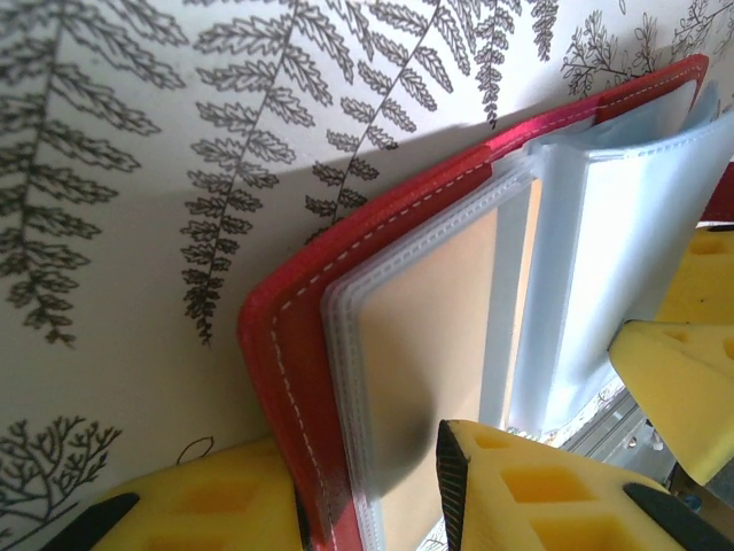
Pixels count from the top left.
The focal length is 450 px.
Query: Range to point <323, 79>? Roughly is fine.
Result: ~0.06 metres
Query: Kindly provide the distance between point <506, 91> and point <203, 332>. Roughly is fine.
Result: ~0.07 metres
Query: Roughly how far is point <237, 427> from point <323, 79> in the actual scene? Roughly is fine.
Result: ~0.06 metres
